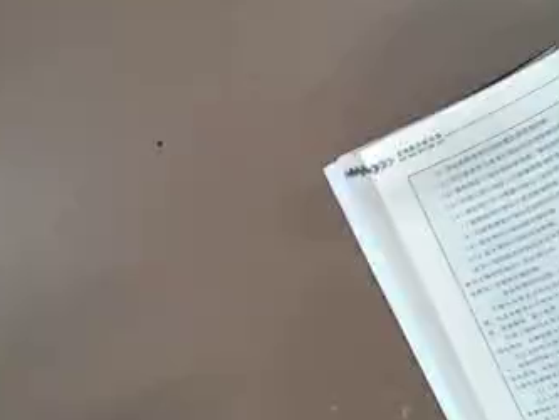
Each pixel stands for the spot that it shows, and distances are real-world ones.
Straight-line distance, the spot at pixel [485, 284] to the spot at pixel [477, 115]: 9.5 cm.
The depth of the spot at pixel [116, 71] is 37.2 cm.
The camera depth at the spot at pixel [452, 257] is 36.3 cm.
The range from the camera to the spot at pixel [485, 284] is 36.4 cm.
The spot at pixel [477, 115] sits 34.3 cm from the camera.
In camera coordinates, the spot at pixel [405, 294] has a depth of 38.7 cm.
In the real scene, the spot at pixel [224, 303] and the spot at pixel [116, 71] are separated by 14.8 cm, point to point.
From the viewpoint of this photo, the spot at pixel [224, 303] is 39.3 cm away.
